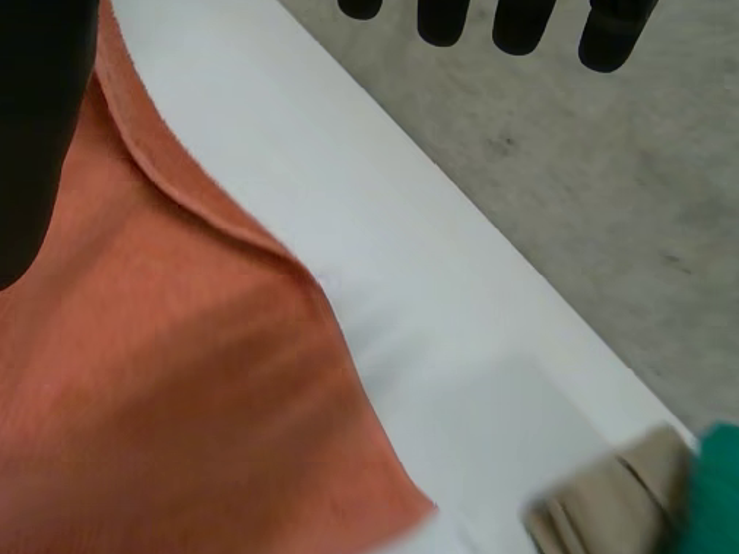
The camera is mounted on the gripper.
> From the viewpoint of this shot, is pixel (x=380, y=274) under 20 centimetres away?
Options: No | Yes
No
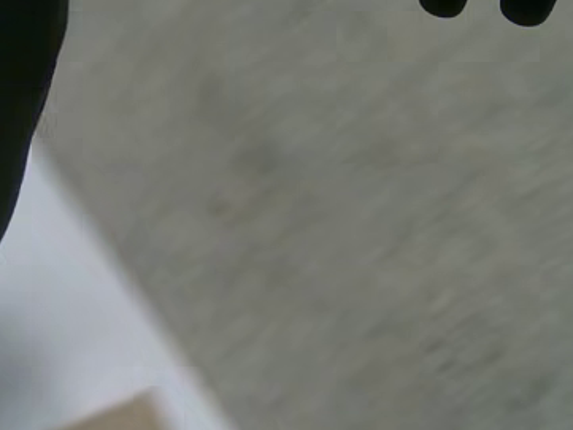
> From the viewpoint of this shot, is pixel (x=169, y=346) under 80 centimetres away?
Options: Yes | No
Yes
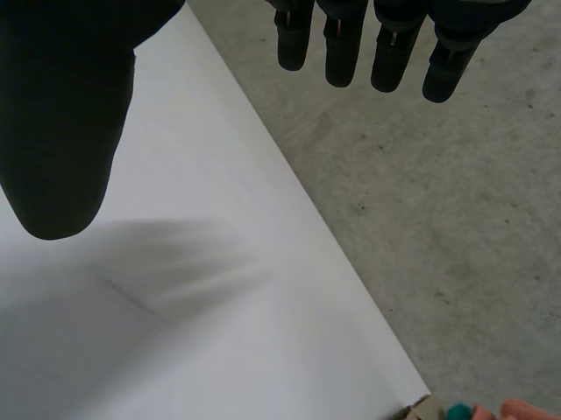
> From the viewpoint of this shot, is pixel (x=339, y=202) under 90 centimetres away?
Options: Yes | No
Yes
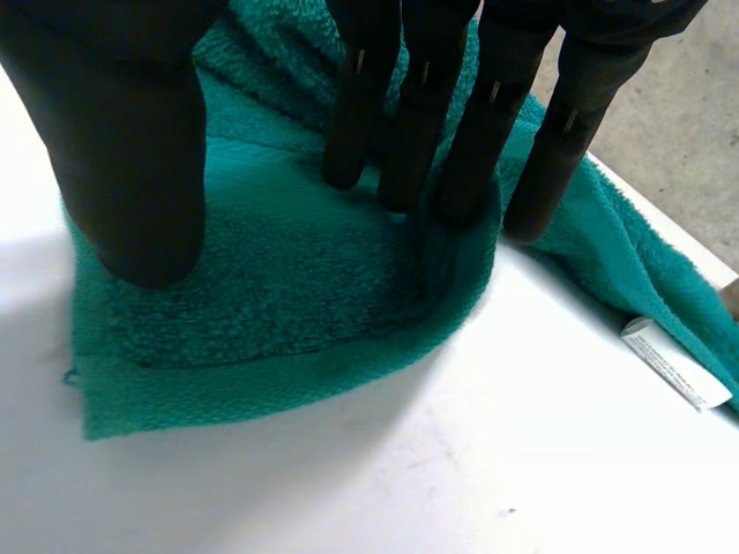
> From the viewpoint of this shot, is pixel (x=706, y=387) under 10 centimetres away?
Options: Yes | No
No
